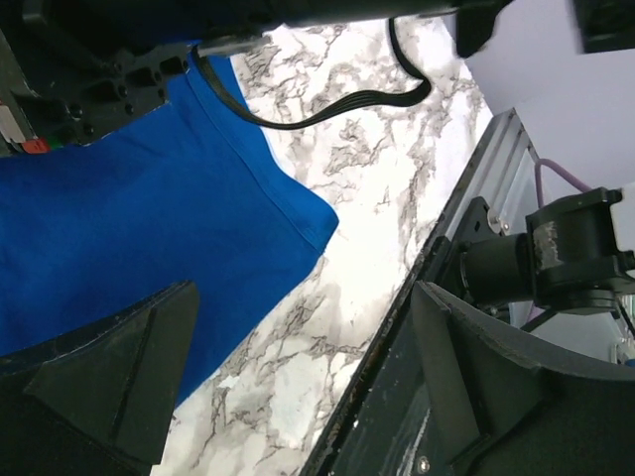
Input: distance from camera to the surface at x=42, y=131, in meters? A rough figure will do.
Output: Approximately 0.10 m.
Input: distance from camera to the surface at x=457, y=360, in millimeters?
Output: Approximately 101 mm.
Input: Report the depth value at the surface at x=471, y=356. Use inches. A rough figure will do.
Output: Approximately 4 in.
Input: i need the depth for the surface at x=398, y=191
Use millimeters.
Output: Approximately 351 mm.
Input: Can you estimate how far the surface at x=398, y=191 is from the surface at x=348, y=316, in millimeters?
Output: Approximately 131 mm.
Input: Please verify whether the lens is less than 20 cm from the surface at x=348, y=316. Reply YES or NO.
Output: NO.
